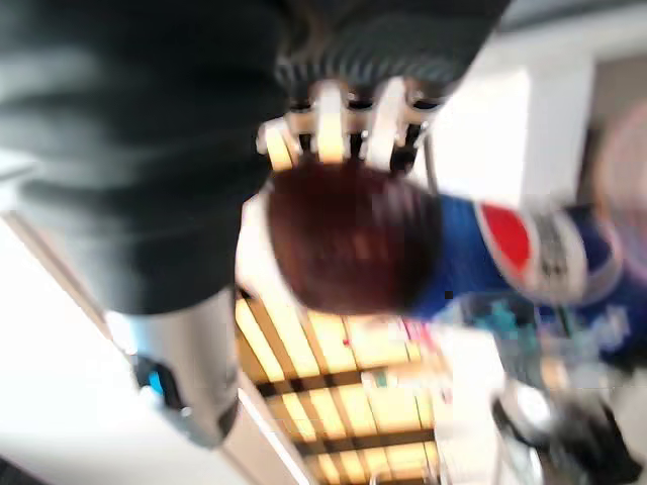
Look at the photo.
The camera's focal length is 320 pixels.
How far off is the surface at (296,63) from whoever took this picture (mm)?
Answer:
69 millimetres or so.
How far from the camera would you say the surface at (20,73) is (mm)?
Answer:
It's 37 millimetres away.
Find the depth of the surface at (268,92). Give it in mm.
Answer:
Approximately 55 millimetres.
